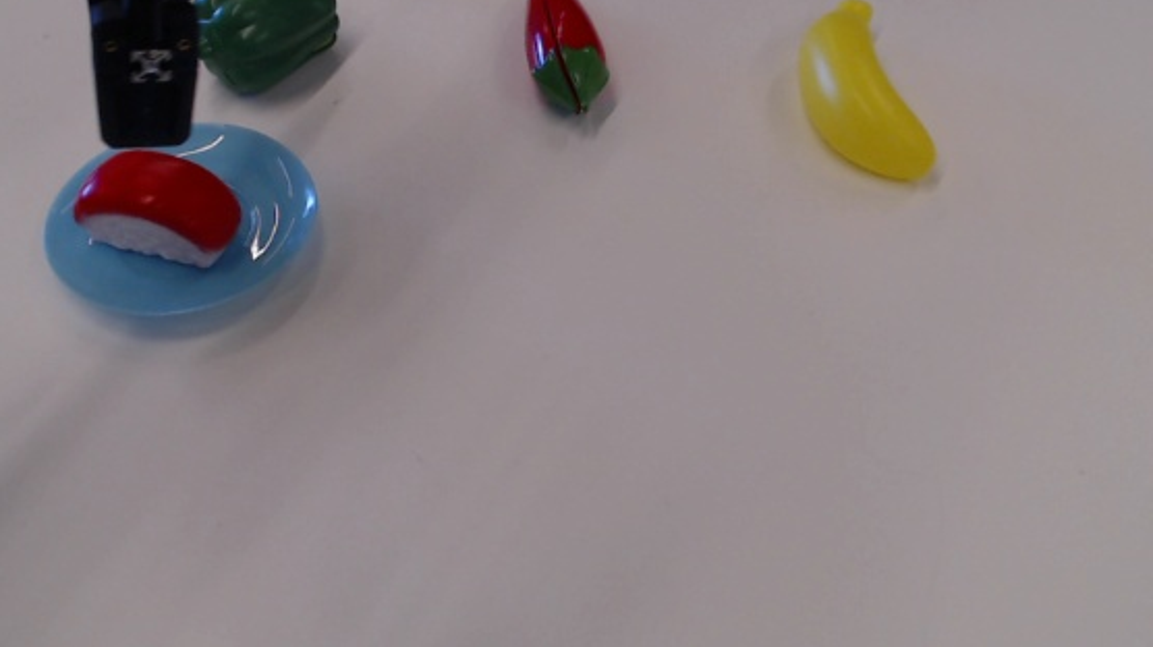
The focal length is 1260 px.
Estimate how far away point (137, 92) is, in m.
0.37
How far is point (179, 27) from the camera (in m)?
0.35
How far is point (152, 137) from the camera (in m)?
0.38
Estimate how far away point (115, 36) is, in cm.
34.5
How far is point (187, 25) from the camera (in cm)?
34.9
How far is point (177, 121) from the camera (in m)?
0.38
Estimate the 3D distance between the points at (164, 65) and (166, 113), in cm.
3.5
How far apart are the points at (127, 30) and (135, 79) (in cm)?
1.7
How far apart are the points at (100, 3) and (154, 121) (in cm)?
6.2
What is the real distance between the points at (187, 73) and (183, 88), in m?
0.01
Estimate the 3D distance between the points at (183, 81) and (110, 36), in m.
0.03
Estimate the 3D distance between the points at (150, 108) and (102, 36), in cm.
3.5
